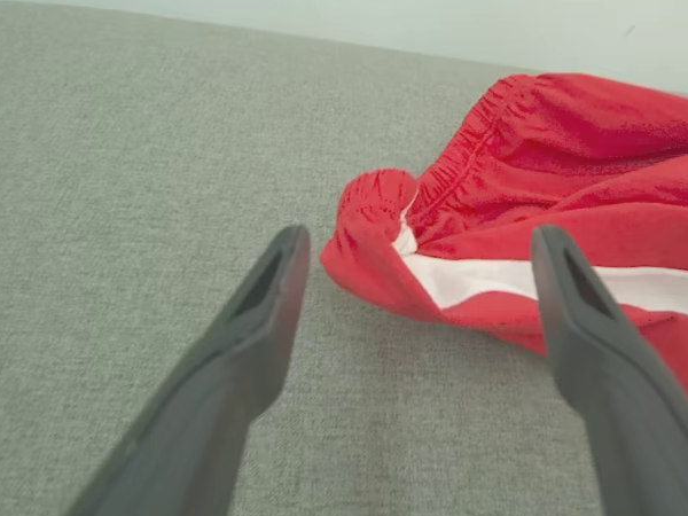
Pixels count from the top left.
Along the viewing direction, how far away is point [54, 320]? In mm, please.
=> 202
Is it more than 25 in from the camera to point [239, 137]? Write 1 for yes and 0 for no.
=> 0
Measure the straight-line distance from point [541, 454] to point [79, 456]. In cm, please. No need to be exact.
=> 14
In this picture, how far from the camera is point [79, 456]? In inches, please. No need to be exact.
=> 7
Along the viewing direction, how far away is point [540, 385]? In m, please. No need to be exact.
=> 0.20
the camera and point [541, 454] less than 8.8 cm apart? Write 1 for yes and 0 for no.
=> 0
